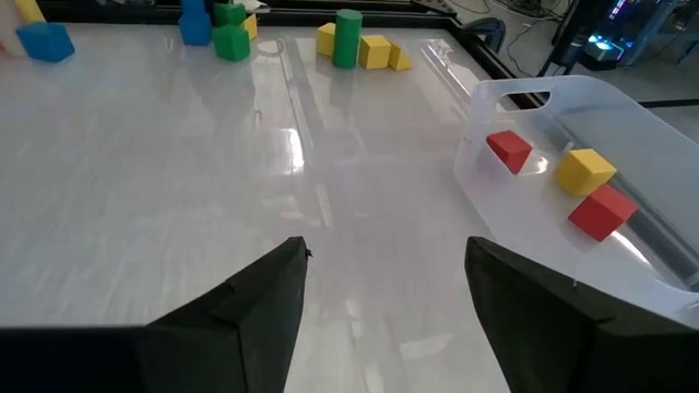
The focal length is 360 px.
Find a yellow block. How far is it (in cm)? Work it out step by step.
Location: (375, 45)
Opposite edges: (374, 35), (374, 68)
Apparent size = 68 − 35 = 33 px
Physical size ≈ 4.1 cm
Depth = focal length × physical size / apparent size = 360 × 4.1 / 33 = 44.7 cm
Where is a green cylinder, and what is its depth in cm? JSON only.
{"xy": [347, 23], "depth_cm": 41.5}
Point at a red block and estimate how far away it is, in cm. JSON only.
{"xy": [605, 209], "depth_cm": 27.6}
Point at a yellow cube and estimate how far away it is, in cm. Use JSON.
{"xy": [583, 173], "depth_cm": 31.1}
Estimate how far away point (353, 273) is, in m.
0.252
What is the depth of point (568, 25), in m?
1.930
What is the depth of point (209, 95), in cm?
38.1
